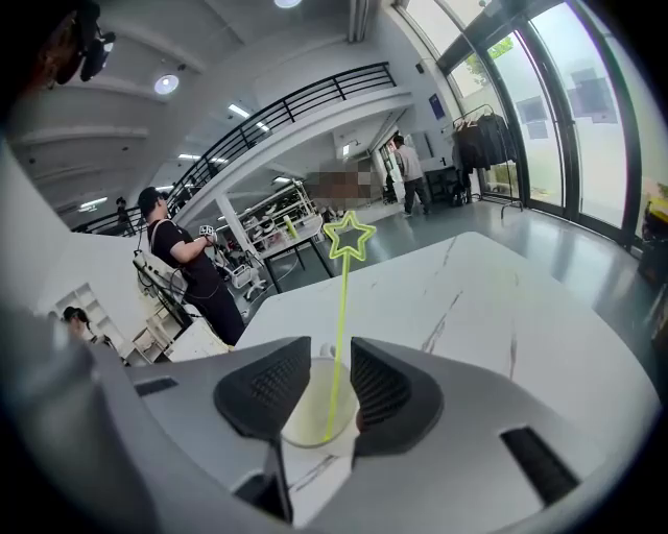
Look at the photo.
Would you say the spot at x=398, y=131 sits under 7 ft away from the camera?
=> No.
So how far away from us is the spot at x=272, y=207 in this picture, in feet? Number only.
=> 12.9
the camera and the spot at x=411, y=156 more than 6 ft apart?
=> Yes.
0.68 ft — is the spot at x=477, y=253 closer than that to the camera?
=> No.
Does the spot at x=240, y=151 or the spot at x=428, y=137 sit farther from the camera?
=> spot at x=240, y=151
